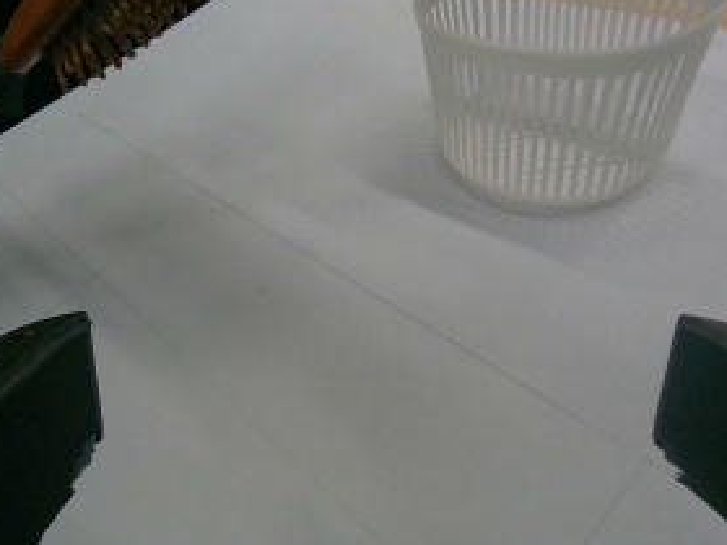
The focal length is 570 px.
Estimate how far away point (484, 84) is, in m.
0.27
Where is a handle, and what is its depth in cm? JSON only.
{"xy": [32, 19], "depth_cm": 22.2}
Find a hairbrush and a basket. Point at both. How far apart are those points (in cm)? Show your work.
Hairbrush: pixel (84, 29), depth: about 22.1 cm
Basket: pixel (564, 68), depth: about 23.6 cm
Difference across the image: about 19.5 cm
Depth difference = 23.6 - 22.1 = 1.5 cm
Straight-line distance = sqrt(difference across the image^2 + depth difference^2) = sqrt(19.5^2 + 1.5^2) = 19.6 cm
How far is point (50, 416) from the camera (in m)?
0.07
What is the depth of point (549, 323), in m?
0.27
